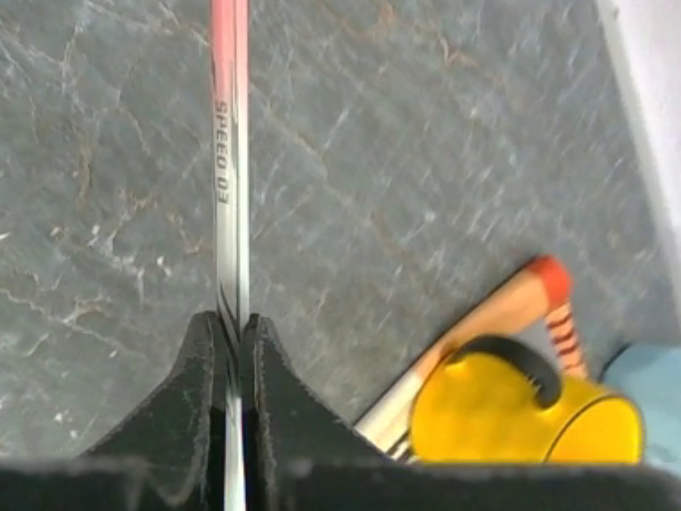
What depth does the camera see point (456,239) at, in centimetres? 39.1
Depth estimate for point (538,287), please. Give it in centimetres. 41.7
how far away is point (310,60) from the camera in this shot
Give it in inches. 12.0
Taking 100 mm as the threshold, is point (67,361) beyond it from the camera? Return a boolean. True
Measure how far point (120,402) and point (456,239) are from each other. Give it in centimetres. 19.8
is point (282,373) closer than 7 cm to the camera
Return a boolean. False
